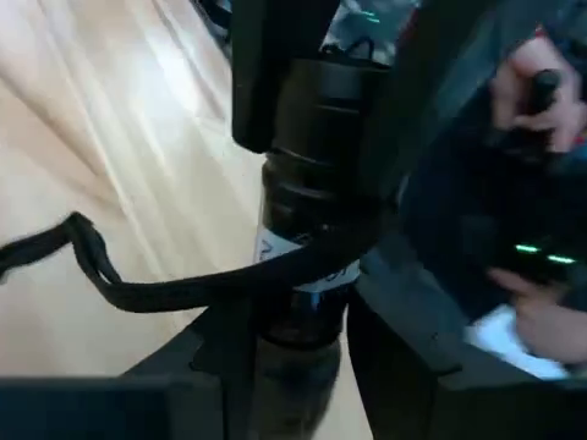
Between the surface at [473, 72] and the surface at [140, 155], the one that comes first in depth is the surface at [473, 72].
The range from the camera to the surface at [429, 23] is 0.07 meters.
From where the picture was taken, the surface at [384, 139] is about 0.07 meters away.
The vector from the surface at [140, 155] to the surface at [275, 237] has a length of 0.17 meters.
distance from the surface at [384, 139] to the surface at [473, 72] is roughly 0.02 meters
